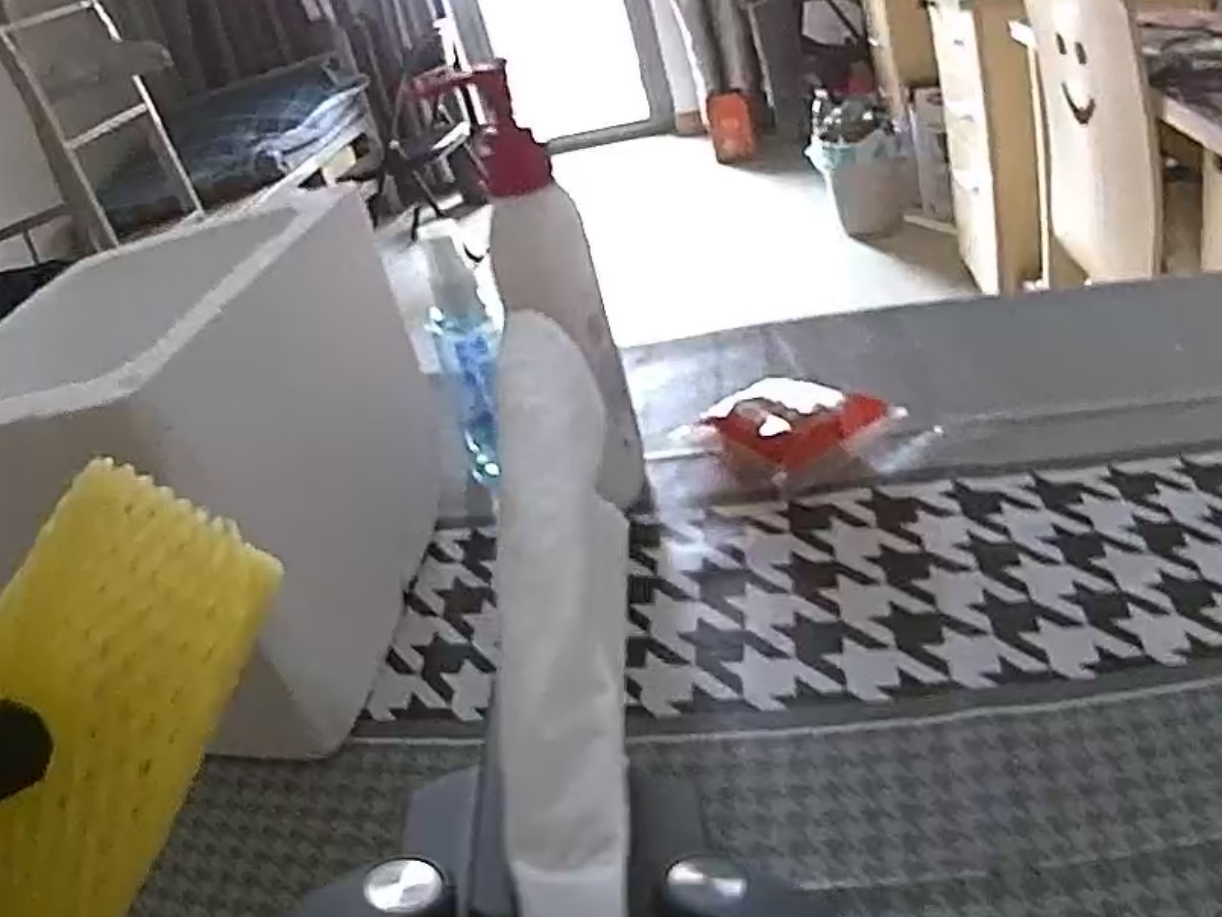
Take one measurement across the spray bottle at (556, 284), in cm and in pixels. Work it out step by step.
True span ≈ 3.8 cm
Edges: (501, 300), (595, 274)
Span in pixels = √((595 - 501)² + (300 - 274)²) = 98 px
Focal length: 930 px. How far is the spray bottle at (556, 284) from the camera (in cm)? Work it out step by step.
Distance from the camera = focal length · true span / span in pixels = 930 · 3.8 / 98 = 36.1 cm
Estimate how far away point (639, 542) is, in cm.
39.4
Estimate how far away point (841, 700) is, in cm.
29.4
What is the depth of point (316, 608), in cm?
32.4
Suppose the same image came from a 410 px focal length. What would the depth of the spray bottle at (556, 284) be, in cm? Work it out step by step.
Distance from the camera = focal length · true span / span in pixels = 410 · 3.8 / 98 = 15.9 cm
